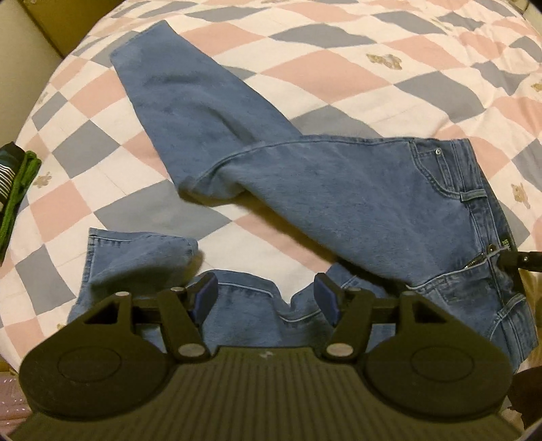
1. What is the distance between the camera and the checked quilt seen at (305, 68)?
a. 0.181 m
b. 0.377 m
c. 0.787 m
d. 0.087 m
b
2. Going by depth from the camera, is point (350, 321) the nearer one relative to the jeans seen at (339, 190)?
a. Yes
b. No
a
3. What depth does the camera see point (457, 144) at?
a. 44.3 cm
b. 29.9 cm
b
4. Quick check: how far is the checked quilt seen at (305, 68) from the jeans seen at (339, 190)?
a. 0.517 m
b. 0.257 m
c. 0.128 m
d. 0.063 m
b
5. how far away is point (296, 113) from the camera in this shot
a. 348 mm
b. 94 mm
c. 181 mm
a
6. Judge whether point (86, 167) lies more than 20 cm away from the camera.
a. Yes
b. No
a
